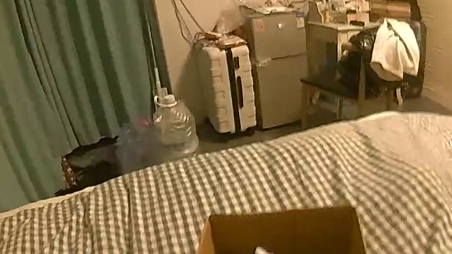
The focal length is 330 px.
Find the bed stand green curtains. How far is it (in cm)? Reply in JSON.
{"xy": [17, 21], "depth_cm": 174.9}
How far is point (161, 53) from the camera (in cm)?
229.6
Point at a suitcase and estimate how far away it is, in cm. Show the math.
Position in the image: (228, 88)
Endpoints: (220, 41), (233, 133)
Span in pixels = sqrt((233 - 220)^2 + (133 - 41)^2) = 93 px
True span ≈ 62.2 cm
Depth = focal length * true span / span in pixels = 330 * 62.2 / 93 = 220.7 cm
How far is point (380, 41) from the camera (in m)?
1.328
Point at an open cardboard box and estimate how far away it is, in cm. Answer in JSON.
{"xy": [337, 229], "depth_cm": 45.0}
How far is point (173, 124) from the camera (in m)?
1.875
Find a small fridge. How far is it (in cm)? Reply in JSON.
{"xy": [276, 61], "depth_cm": 205.9}
